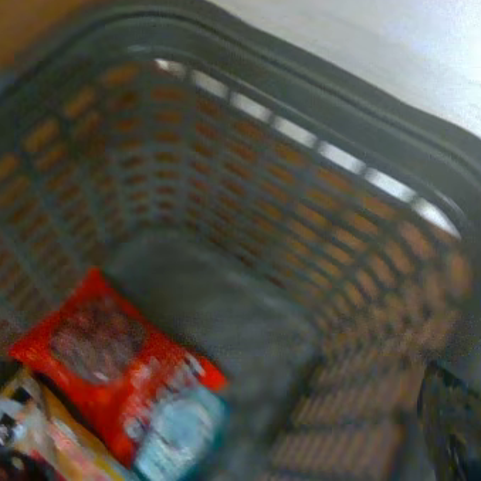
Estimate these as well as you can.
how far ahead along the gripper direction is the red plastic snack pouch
9.4 in
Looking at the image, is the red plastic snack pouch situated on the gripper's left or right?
Left
